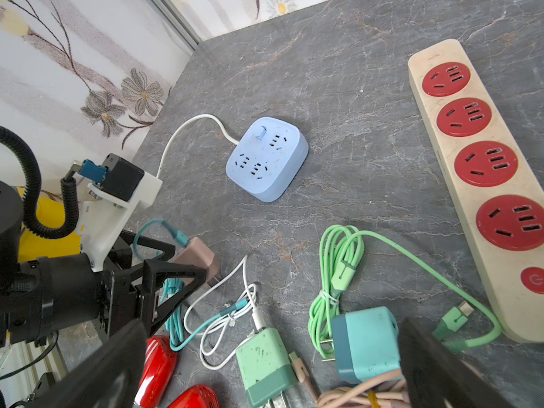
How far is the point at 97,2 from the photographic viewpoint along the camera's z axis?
0.540 meters

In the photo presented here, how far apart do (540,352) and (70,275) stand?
13.27 inches

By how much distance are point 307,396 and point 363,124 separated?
266 millimetres

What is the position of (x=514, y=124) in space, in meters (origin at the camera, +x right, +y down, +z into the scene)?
(0.209, -0.064, 0.217)

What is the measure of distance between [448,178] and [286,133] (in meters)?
0.177

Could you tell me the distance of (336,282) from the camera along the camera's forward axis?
8.86 inches

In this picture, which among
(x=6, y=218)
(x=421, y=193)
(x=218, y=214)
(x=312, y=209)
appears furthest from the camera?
(x=218, y=214)

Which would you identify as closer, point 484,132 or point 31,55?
point 484,132

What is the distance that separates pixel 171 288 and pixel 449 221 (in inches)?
10.38

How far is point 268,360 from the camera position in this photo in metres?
0.220

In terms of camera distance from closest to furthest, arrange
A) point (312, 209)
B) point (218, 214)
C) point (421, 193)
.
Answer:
point (421, 193)
point (312, 209)
point (218, 214)

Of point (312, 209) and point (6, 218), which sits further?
point (312, 209)

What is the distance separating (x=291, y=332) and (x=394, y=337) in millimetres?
102

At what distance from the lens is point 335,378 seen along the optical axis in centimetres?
21.5

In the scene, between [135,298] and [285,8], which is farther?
[285,8]

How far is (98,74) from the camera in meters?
0.570

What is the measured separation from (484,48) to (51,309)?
0.450 metres

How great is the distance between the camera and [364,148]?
0.930ft

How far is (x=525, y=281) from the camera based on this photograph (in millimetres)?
158

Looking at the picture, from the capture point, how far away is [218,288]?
0.316m

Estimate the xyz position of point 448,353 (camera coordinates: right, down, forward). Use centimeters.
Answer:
(5.4, 4.2, 7.9)

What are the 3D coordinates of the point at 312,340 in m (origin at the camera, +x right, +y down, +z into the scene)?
(0.035, 0.109, 0.220)

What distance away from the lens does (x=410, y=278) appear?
21.5 centimetres
